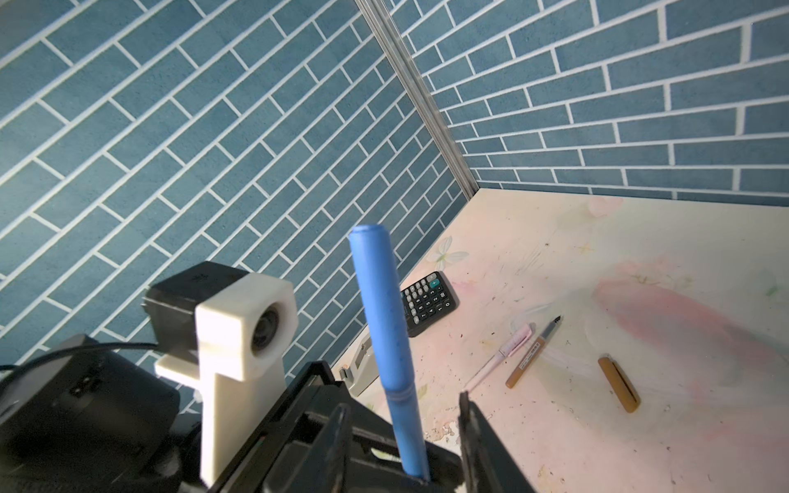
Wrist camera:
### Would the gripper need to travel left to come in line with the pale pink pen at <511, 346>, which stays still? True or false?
false

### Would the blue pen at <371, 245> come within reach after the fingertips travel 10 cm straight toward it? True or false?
true

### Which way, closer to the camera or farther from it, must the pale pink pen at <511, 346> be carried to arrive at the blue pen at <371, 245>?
closer

